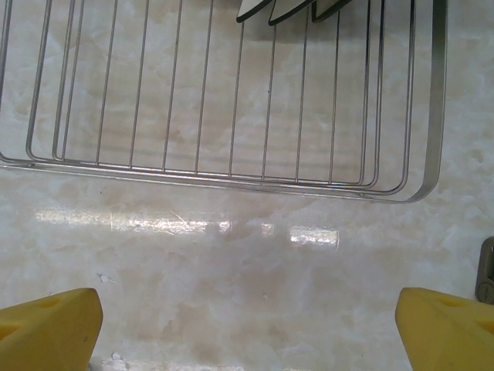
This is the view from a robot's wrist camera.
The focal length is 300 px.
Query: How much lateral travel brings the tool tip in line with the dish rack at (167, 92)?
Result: left by 7.9 centimetres
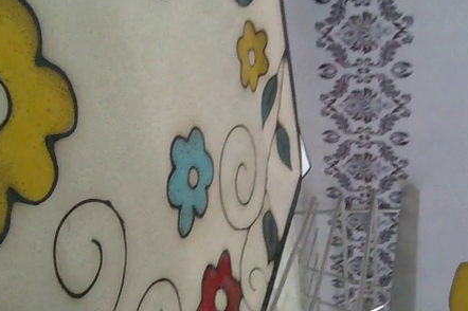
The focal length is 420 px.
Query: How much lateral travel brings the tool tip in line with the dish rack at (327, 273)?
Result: right by 8.9 centimetres
